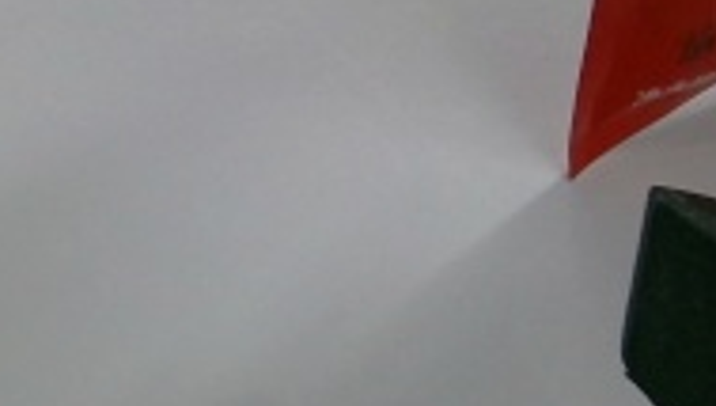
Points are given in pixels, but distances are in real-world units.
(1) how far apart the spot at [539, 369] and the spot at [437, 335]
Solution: 2.0 cm
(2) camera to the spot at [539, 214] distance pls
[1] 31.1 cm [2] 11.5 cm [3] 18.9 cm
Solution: 3
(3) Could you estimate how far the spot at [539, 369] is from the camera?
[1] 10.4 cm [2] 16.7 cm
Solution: 2
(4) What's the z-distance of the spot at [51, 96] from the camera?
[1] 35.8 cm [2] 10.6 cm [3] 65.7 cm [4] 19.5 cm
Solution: 4
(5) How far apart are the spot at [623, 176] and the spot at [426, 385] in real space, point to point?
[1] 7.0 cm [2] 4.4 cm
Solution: 1
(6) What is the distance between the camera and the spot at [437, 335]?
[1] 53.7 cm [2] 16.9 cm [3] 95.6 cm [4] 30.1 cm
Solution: 2
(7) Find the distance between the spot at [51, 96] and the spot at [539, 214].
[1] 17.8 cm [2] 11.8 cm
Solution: 2
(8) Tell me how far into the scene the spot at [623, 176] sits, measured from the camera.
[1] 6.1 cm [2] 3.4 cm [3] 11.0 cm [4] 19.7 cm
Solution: 4
